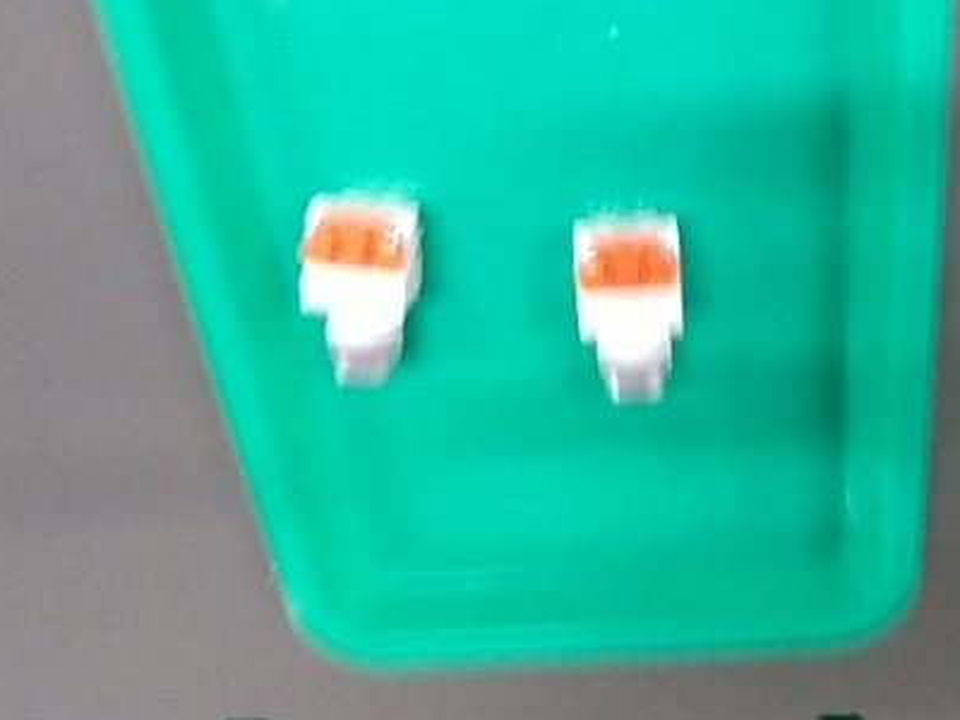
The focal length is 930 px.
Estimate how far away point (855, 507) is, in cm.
38.5
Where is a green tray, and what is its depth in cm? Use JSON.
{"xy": [522, 34], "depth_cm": 31.5}
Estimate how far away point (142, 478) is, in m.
0.407
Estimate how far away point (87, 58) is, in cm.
32.7
